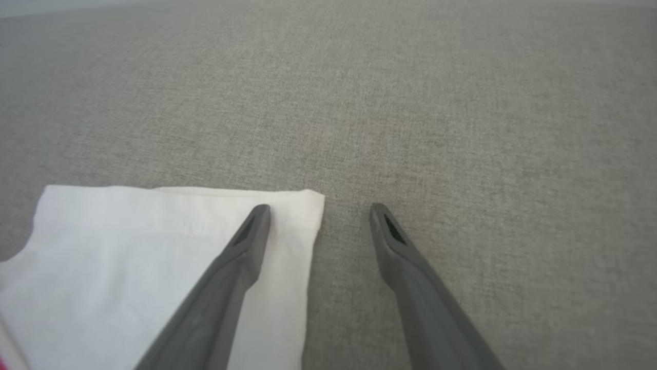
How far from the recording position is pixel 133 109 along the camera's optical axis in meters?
0.156

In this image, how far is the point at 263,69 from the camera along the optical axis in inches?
6.36

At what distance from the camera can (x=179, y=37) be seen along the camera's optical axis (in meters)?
0.182

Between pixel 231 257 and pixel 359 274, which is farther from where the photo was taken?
pixel 359 274

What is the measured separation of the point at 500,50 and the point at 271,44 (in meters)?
0.147

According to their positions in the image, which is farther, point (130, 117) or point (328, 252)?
point (130, 117)

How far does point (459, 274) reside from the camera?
105 millimetres

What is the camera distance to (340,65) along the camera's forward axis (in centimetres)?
15.8

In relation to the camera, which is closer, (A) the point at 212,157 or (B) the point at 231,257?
(B) the point at 231,257

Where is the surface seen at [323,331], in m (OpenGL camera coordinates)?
(-0.001, -0.059, -0.102)

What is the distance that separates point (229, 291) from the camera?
0.075 m

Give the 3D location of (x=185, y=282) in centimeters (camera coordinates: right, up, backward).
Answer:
(-6.3, -4.4, -11.3)

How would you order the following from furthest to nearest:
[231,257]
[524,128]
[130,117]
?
[130,117] > [524,128] > [231,257]

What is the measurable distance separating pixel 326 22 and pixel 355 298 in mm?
176

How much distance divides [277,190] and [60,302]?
0.112m

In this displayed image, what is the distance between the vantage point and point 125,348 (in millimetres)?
102

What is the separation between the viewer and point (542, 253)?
10.5 centimetres

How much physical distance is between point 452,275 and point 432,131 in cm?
7.2

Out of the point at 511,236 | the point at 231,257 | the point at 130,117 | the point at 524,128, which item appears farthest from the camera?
the point at 130,117

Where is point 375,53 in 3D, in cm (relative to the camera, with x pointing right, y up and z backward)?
(3.1, 8.3, -16.0)

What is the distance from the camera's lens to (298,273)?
0.364 ft

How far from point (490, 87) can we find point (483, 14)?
0.223 ft

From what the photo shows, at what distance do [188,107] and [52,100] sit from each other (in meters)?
0.106
